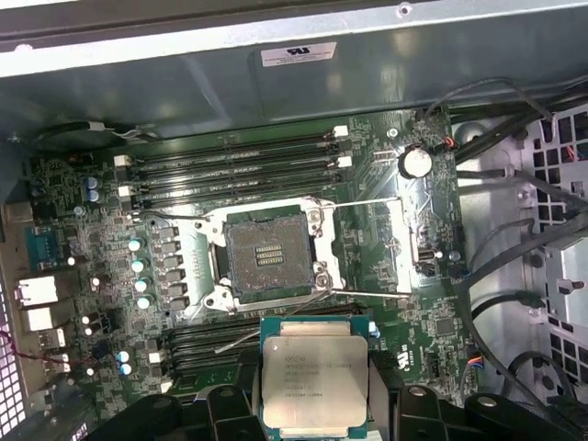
Turn the image a quarter turn counterclockwise. Which of the cpu or the socket would then be further right?

The cpu.

In image coordinates where y increases downward, which object has the bigger y value: the cpu or the socket?

The cpu.

If a depth cutoff kept only the closer of the socket and the cpu, would the socket be kept?

No.

